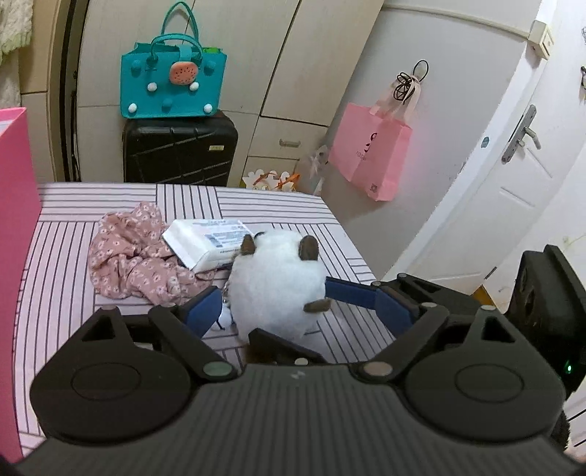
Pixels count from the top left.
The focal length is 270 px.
How far is the teal felt bag seen at 172,88 from me, looking through this camera?
Options: 25.1 inches | 5.7 inches | 11.9 inches
25.1 inches
Say whether the pink paper bag seen at 370,154 sits closer to the lens than the black suitcase seen at 180,150 does.
Options: Yes | No
No
What's the camera depth reading for the white tissue pack seen at 209,242?
Options: 34.1 inches | 7.7 inches | 71.8 inches | 16.2 inches
7.7 inches
Give me the range from the camera to the striped bed sheet seen at 62,264.
Options: 13.4 inches | 6.6 inches
6.6 inches
